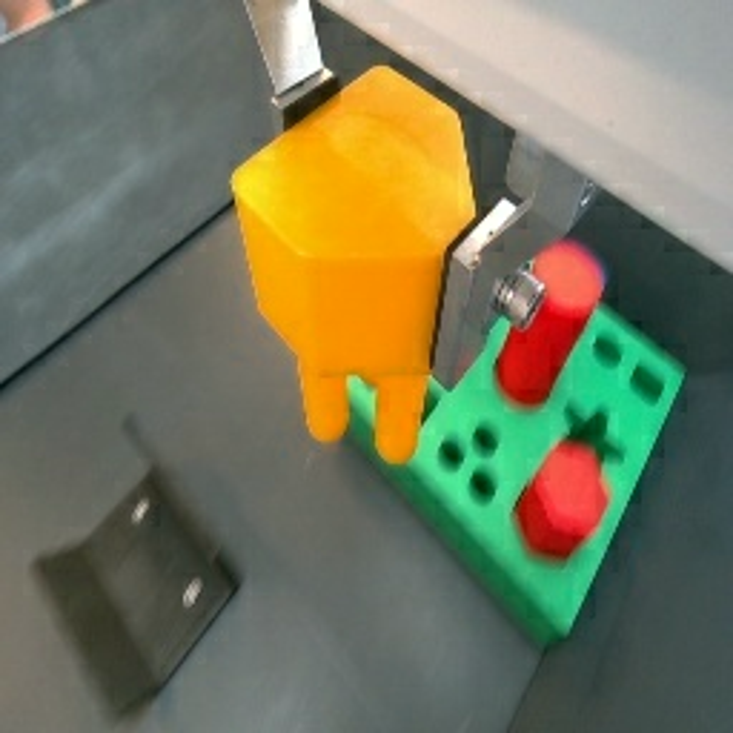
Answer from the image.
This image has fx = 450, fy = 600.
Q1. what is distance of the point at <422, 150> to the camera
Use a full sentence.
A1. The camera is separated from the point at <422, 150> by 129 mm.

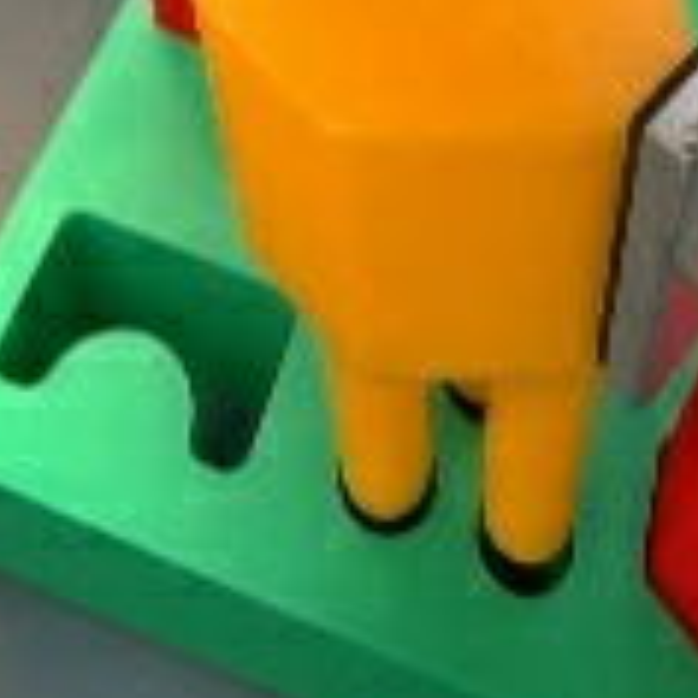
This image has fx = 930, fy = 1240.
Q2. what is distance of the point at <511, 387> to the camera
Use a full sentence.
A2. The camera is separated from the point at <511, 387> by 155 mm.

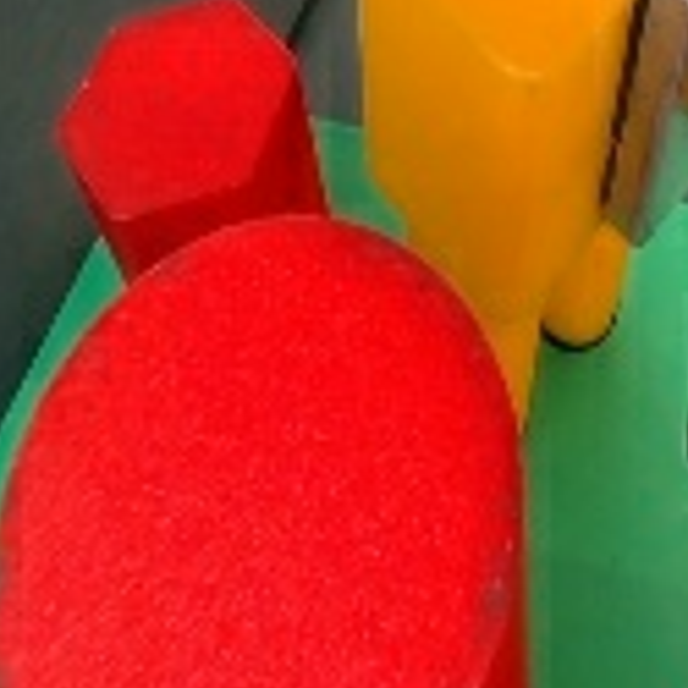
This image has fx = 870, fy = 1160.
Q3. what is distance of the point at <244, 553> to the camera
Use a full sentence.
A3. The camera is separated from the point at <244, 553> by 79 mm.

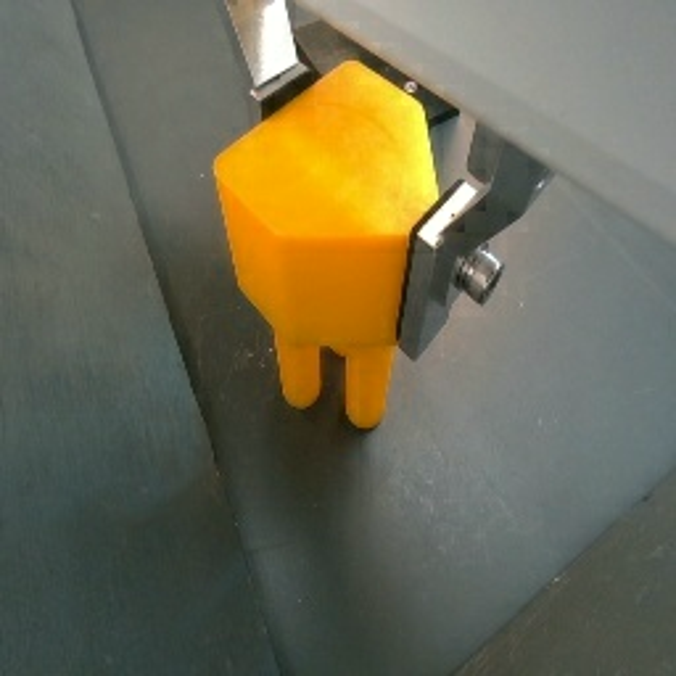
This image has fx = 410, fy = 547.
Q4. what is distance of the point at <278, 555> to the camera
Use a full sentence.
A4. The camera is separated from the point at <278, 555> by 172 mm.

